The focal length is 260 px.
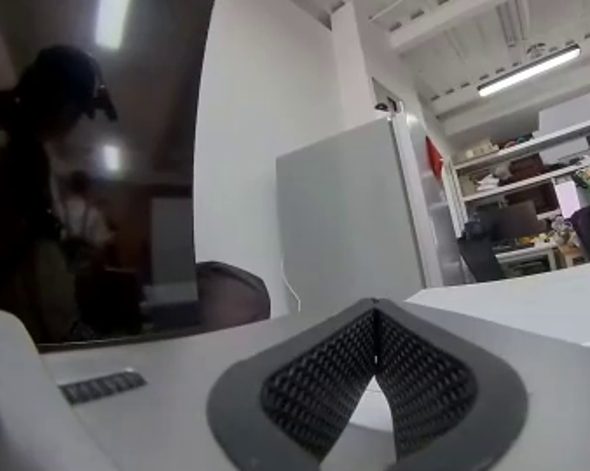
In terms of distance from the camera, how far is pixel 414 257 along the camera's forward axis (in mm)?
685

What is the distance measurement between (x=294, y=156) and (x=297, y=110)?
1.434 ft

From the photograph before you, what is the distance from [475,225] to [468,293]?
222.5 centimetres

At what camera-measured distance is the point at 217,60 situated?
3.178 ft

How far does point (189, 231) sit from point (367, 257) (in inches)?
20.17

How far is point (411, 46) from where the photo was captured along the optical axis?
170.9 cm

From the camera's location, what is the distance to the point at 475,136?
304.5 cm

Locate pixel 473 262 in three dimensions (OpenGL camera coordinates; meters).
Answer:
(1.513, -0.316, -1.984)

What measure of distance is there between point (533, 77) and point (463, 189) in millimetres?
1858

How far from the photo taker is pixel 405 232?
69.8 centimetres

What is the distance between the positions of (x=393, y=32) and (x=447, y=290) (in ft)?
7.818

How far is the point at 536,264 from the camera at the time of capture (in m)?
1.947

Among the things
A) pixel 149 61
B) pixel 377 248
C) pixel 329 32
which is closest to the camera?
pixel 149 61

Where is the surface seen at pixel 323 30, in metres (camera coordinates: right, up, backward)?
(0.123, 1.440, -1.510)

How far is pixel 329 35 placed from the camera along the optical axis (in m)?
1.551

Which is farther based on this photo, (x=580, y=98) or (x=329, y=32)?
(x=580, y=98)

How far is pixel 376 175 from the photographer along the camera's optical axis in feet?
2.450

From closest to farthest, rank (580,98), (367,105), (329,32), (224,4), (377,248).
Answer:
1. (377,248)
2. (224,4)
3. (367,105)
4. (329,32)
5. (580,98)

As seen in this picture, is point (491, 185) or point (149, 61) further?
point (491, 185)

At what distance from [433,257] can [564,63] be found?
11.859 feet

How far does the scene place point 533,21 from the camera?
4.183 feet

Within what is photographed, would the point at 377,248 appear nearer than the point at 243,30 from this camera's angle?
Yes

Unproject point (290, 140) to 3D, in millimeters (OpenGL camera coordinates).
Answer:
(-34, 437, -1195)
